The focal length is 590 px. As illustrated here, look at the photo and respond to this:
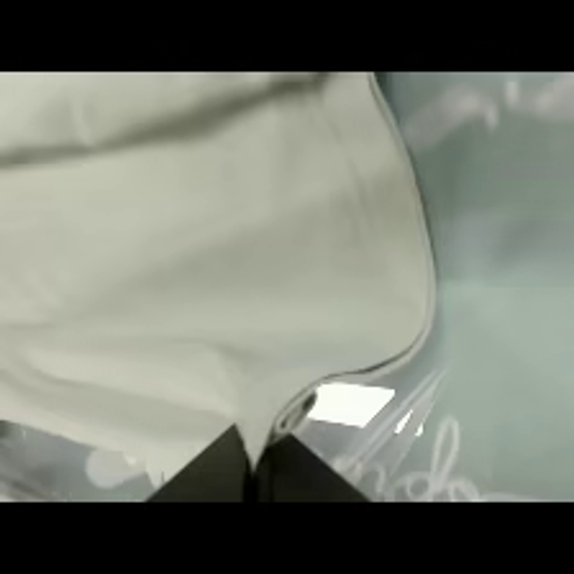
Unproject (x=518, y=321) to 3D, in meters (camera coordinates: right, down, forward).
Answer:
(0.081, 0.001, 0.177)

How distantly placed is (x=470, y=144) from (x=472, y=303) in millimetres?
49

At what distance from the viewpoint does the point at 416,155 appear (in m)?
0.173

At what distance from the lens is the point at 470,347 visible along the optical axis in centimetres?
19.2

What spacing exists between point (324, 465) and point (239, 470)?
0.022 m

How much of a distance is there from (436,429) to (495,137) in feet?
0.353

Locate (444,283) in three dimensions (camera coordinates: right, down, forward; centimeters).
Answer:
(6.2, -1.1, 18.8)

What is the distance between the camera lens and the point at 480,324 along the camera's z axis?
0.609 feet

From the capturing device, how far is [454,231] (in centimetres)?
17.7

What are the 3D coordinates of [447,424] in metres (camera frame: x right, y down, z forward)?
(0.072, 0.038, 0.213)

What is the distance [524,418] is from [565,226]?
0.067 m

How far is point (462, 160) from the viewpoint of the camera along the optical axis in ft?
0.542

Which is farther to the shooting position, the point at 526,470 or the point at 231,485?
the point at 526,470

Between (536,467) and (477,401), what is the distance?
0.094ft

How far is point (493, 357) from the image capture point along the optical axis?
0.188 metres

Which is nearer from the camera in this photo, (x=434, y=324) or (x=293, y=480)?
(x=293, y=480)

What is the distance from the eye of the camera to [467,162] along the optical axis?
0.165 meters

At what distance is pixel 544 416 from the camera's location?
18.6 cm

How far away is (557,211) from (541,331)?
0.123 feet

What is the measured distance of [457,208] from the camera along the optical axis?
173mm
